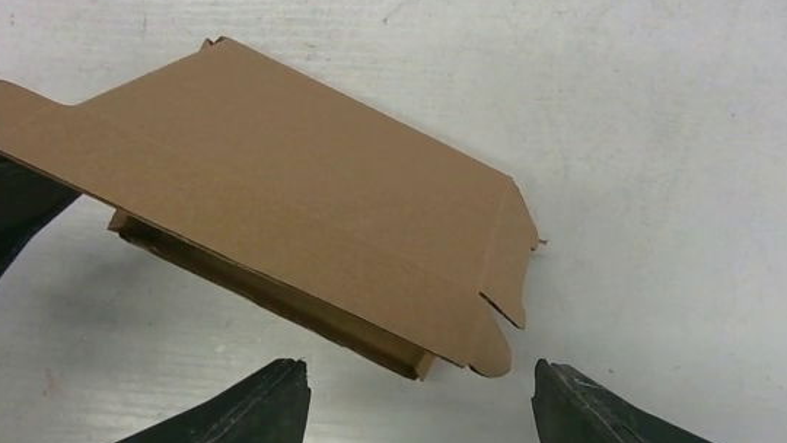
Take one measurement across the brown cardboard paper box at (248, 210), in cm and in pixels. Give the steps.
Real size: about 9.1 cm
Endpoints: (214, 281), (313, 81)
Apparent size = sqrt((313 - 214)^2 + (281 - 81)^2) = 223 px
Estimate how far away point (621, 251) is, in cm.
24.7
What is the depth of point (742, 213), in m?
0.250
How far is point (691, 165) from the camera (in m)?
0.250
